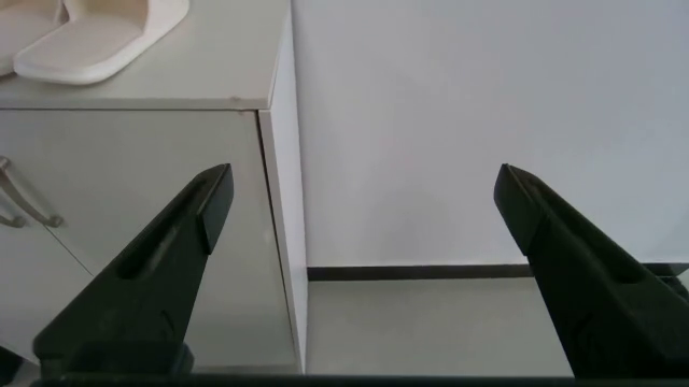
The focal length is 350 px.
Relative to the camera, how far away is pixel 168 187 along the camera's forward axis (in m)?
0.403

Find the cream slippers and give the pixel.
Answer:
(86, 32)
